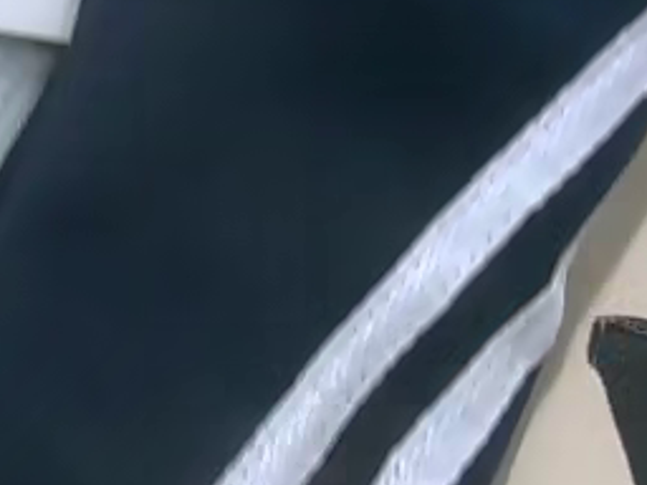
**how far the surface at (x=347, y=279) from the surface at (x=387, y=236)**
0.3 inches

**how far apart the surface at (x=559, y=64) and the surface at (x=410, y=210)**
1.3 inches

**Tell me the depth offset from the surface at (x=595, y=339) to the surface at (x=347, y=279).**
0.9 inches

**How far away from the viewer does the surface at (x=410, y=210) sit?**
5.4 inches

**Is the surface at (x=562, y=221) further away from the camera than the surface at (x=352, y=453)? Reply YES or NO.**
YES

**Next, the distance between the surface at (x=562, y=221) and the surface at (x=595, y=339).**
1.8 inches

